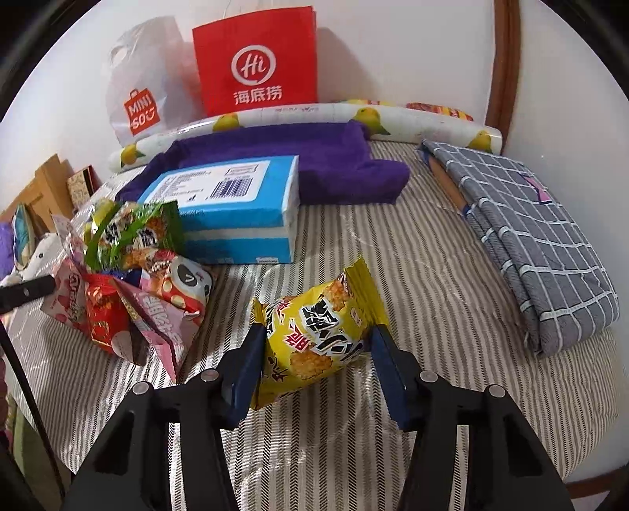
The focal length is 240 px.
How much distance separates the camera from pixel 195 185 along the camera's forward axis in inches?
6.92

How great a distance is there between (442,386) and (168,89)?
0.569 metres

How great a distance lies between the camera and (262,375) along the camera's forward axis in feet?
0.333

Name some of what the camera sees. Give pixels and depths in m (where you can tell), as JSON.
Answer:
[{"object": "striped bed", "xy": [413, 256], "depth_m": 0.201}, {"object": "folded grey checked cloth", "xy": [531, 244]}, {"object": "yellow snack bag", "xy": [319, 334], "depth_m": 0.097}, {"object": "purple towel", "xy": [334, 165]}]

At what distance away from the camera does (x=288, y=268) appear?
0.194m

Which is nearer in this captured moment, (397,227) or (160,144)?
(397,227)

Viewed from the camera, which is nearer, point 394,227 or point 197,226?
point 197,226

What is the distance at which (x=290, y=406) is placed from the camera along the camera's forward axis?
123 mm

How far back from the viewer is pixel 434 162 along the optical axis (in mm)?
297

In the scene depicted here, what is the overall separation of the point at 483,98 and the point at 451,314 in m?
0.641

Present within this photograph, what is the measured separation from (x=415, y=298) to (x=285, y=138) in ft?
1.102

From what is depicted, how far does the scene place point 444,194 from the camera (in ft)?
0.901

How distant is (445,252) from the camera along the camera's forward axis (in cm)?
20.4

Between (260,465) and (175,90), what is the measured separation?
57.3cm

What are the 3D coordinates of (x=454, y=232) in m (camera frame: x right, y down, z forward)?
(0.141, -0.037, 0.224)

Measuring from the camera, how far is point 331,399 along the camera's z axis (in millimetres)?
126

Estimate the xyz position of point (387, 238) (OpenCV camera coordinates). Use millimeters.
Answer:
(63, -27, 216)
